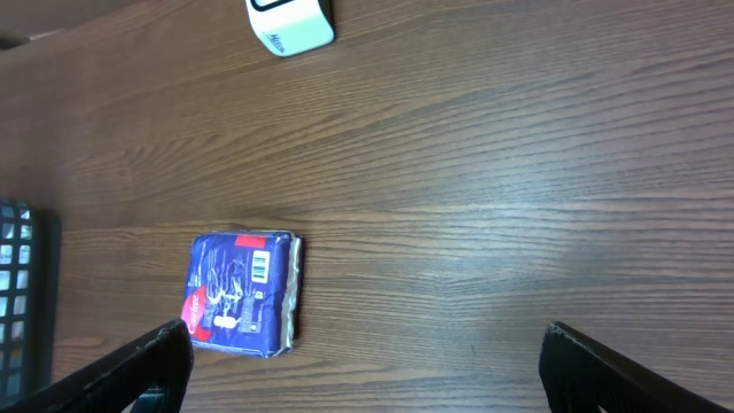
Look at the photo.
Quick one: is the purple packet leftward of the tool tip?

Yes

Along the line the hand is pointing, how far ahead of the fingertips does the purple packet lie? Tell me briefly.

About 251 millimeters.

